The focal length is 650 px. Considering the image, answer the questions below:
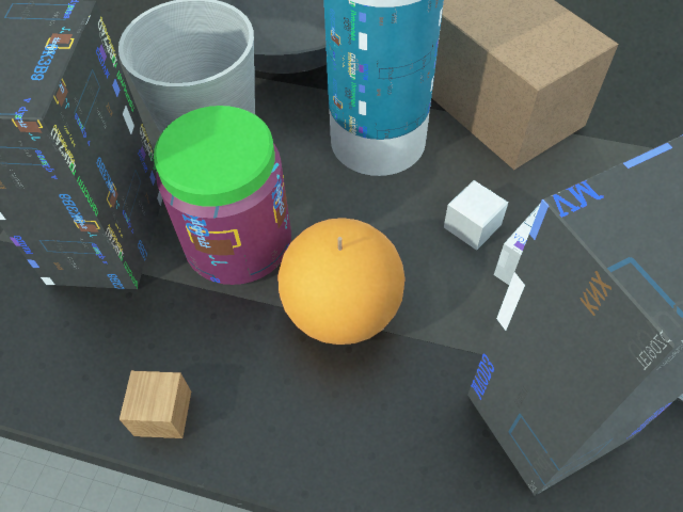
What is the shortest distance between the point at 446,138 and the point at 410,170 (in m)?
0.045

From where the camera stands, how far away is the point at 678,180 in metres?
0.244

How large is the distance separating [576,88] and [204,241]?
285 millimetres

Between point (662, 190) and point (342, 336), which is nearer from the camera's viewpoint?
point (662, 190)

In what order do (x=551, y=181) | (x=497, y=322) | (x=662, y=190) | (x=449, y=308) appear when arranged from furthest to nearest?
(x=551, y=181), (x=449, y=308), (x=497, y=322), (x=662, y=190)

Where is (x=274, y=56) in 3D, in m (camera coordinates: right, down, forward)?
(-0.051, -0.153, 0.499)

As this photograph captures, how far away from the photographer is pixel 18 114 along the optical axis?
1.042 feet

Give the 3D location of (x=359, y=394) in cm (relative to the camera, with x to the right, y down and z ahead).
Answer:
(1.1, 8.6, 40.8)

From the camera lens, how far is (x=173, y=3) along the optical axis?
0.448 metres

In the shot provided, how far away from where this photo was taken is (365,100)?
17.39 inches

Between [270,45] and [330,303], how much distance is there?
0.307 meters

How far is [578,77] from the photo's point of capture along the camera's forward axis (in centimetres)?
45.9

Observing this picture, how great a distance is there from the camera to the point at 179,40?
46.8cm

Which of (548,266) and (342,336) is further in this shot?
(342,336)

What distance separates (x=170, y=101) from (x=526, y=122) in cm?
24.4

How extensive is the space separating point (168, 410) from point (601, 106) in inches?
16.30

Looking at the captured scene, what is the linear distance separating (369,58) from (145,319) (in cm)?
22.6

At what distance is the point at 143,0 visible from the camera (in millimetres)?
631

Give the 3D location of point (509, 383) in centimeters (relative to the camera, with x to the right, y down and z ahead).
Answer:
(8.7, 6.6, 33.8)

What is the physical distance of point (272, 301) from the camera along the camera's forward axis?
0.445 meters

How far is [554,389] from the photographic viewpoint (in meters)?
0.295

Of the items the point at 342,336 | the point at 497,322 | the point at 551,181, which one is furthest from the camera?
the point at 551,181

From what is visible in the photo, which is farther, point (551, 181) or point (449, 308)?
point (551, 181)
